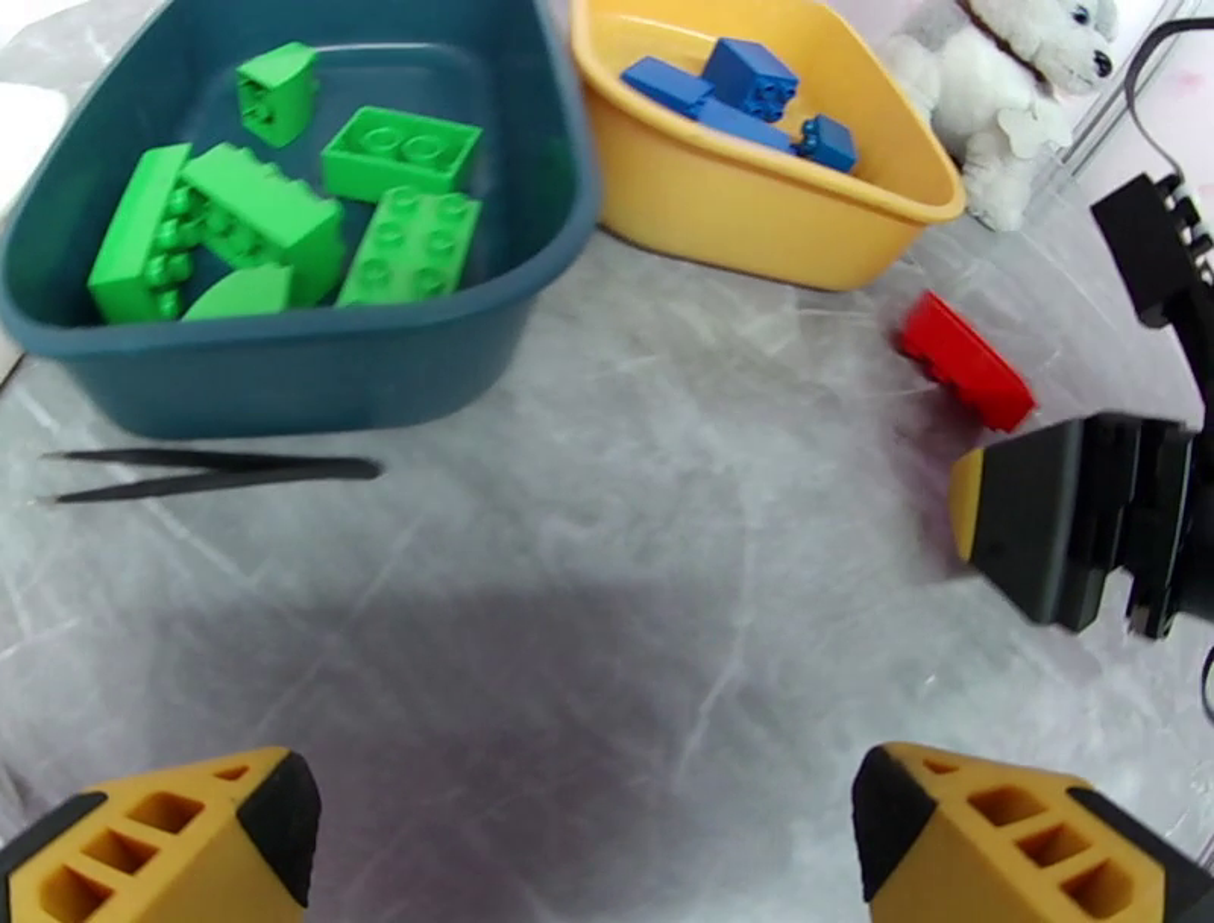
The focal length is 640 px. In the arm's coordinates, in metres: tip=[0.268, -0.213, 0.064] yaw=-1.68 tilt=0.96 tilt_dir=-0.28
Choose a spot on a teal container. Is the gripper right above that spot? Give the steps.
Teal container: pixel (304, 365)
Where the gripper would land: (540, 780)
Gap right in the picture: about -0.061 m
Gap up in the picture: about 0.076 m
Picture right, in the arm's axes = (cos(yaw), sin(yaw)) = (cos(-1.68), sin(-1.68)) = (-0.109, -0.994)
Picture up, in the arm's axes = (-sin(yaw), cos(yaw)) = (0.994, -0.109)
Move = gap right * picture right + gap up * picture up = -0.061 * (-0.109, -0.994) + 0.076 * (0.994, -0.109) = (0.082, 0.052) m
Target = tip + move = (0.268, -0.213) + (0.082, 0.052) = (0.350, -0.161) m
Length of the move = sqrt(0.082^2 + 0.052^2) = 0.097 m
Lined up (within 0.02 m)? 0.097 >= 0.02, so no
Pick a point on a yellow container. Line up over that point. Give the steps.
Yellow container: pixel (759, 211)
Where the gripper would land: (540, 780)
Gap right in the picture: about 0.059 m
Gap up in the picture: about 0.166 m
Picture right, in the arm's axes = (cos(yaw), sin(yaw)) = (cos(-1.68), sin(-1.68)) = (-0.109, -0.994)
Picture up, in the arm's axes = (-sin(yaw), cos(yaw)) = (0.994, -0.109)
Move = gap right * picture right + gap up * picture up = 0.059 * (-0.109, -0.994) + 0.166 * (0.994, -0.109) = (0.159, -0.077) m
Target = tip + move = (0.268, -0.213) + (0.159, -0.077) = (0.427, -0.290) m
Length of the move = sqrt(0.159^2 + (-0.077)^2) = 0.177 m
Lined up already (within 0.02 m)? 0.177 >= 0.02, so no
